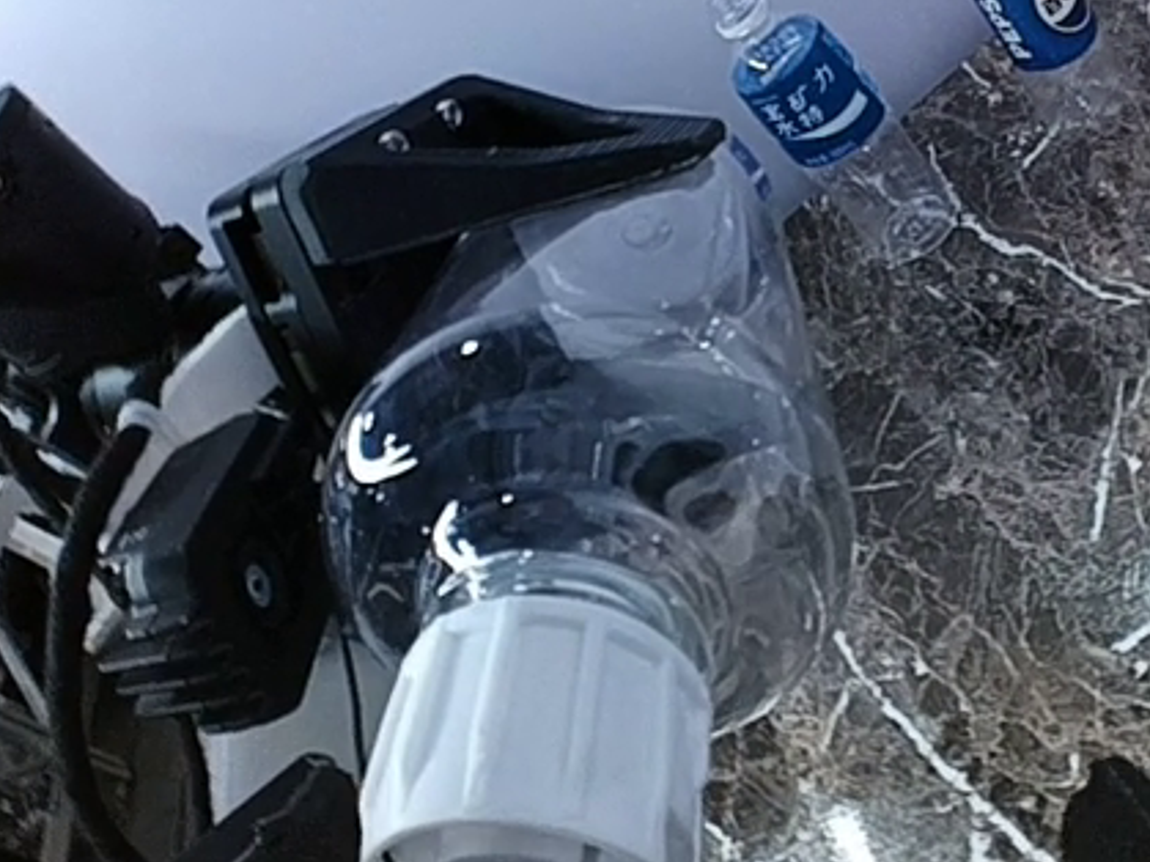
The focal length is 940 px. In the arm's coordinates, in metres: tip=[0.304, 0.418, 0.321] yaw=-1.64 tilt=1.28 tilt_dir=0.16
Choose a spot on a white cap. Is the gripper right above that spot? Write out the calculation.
White cap: pixel (539, 759)
Where the gripper would land: (716, 819)
Offset right in the picture ≈ 0.009 m (measured in the arm's xy plane; from this camera angle, the point appears left of the landing spot)
Offset up in the picture ≈ -0.003 m
Picture right, in the arm's axes = (cos(yaw), sin(yaw)) = (cos(-1.64), sin(-1.64)) = (-0.069, -0.998)
Picture up, in the arm's axes = (-sin(yaw), cos(yaw)) = (0.998, -0.069)
Move = offset right × picture right + offset up × picture up = 0.009 × (-0.069, -0.998) + (-0.003) × (0.998, -0.069) = (-0.004, -0.009) m
New position = tip + move = (0.304, 0.418) + (-0.004, -0.009) = (0.300, 0.409) m
Distance to move = √((-0.004)² + (-0.009)²) = 0.010 m
Lined up (within 0.02 m)? 0.010 < 0.02, so yes
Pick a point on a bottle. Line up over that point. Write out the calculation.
Bottle: pixel (802, 86)
Where the gripper would land: (716, 819)
Offset right in the picture ≈ -0.060 m (measured in the arm's xy plane; from this camera angle, the point appears right of the landing spot)
Offset up in the picture ≈ 0.416 m
Picture right, in the arm's axes = (cos(yaw), sin(yaw)) = (cos(-1.64), sin(-1.64)) = (-0.069, -0.998)
Picture up, in the arm's axes = (-sin(yaw), cos(yaw)) = (0.998, -0.069)
Move = offset right × picture right + offset up × picture up = -0.060 × (-0.069, -0.998) + 0.416 × (0.998, -0.069) = (0.419, 0.031) m
New position = tip + move = (0.304, 0.418) + (0.419, 0.031) = (0.723, 0.449) m
Distance to move = √(0.419² + 0.031²) = 0.420 m
Lined up already (within 0.02 m)? 0.420 ≥ 0.02, so no
